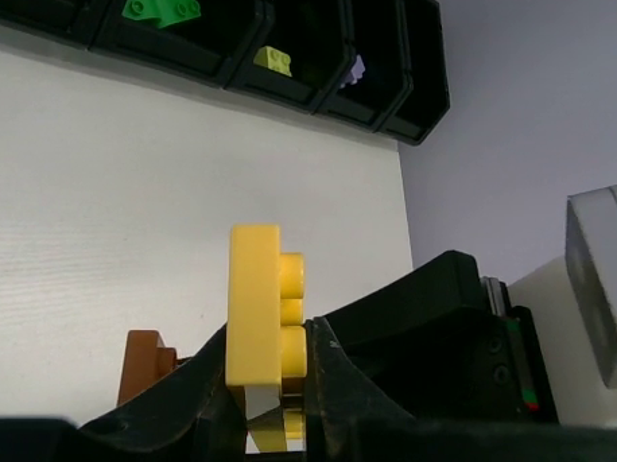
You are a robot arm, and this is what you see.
Prompt: Tell me how far into the scene pixel (531, 204) sits, measured from the camera. Roughly is fine. Tell me briefly.
Response: Approximately 0.69 m.

Prompt: Tell me how far into the scene pixel (160, 357) sits, measured from the camera. Roughly is fine. Tell me briefly.
Response: Approximately 0.16 m.

Prompt: Tell me how far into the scene pixel (81, 385) sits, measured from the camera. Roughly is fine. Tell me briefly.
Response: Approximately 0.33 m.

Prompt: Tell me how far into the scene pixel (103, 346) sits, measured from the camera. Roughly is fine. Tell me briefly.
Response: Approximately 0.35 m.

Prompt: Tell me how far into the scene pixel (139, 290) sits, measured from the camera. Roughly is fine. Tell me briefly.
Response: Approximately 0.38 m.

Prompt: Tell me how far into the scene pixel (501, 404) sits, measured from the camera. Roughly is fine. Tell me briefly.
Response: Approximately 0.16 m.

Prompt: Range to pixel (0, 268)? Roughly is fine. Tell me briefly.
Response: 0.30 m, roughly.

